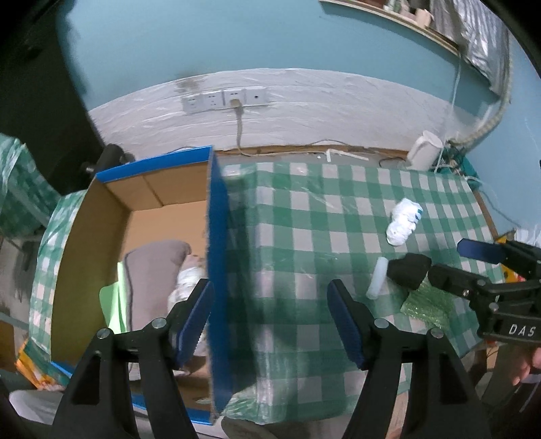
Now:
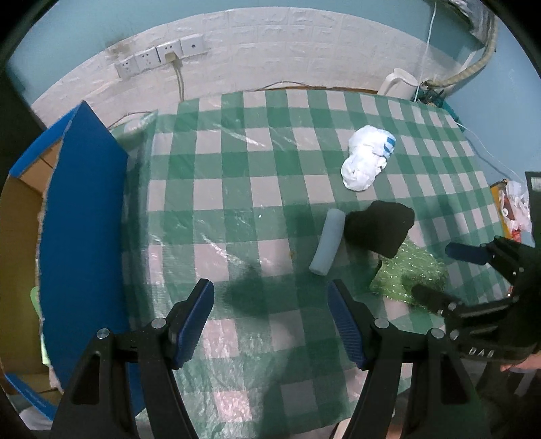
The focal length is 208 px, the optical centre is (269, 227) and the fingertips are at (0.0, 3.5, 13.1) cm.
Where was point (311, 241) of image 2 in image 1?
[367, 277]
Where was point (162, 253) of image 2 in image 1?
[274, 277]
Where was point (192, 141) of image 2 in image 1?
[288, 198]
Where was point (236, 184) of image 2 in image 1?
[321, 235]
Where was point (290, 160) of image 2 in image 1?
[354, 222]
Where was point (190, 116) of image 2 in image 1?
[284, 177]
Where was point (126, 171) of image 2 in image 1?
[229, 209]
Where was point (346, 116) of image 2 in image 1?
[390, 189]
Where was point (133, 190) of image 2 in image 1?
[240, 227]
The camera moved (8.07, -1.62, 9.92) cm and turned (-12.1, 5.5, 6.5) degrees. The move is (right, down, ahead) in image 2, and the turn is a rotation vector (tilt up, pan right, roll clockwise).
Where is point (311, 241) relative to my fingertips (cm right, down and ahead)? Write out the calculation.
In image 1: (367, 277)
Lens distortion: too large to triangulate
Depth ~ 20.5 cm
Right of the camera ~ 4.3 cm
Down from the camera ~ 1.3 cm
Offset = (right, down, depth) - fingertips = (4.3, 1.3, 20.5) - (0.0, 3.5, 13.1) = (4.3, -2.2, 7.4) cm
Between the fingers? no
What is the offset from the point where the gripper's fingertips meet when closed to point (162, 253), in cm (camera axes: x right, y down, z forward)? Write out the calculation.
In image 1: (274, 277)
Lens distortion: too large to triangulate
Depth ~ 17.2 cm
Right of the camera ~ -9.8 cm
Down from the camera ~ 2.4 cm
Offset = (right, down, depth) - fingertips = (-9.8, 2.4, 17.2) - (0.0, 3.5, 13.1) = (-9.8, -1.1, 4.1) cm
Between the fingers? no
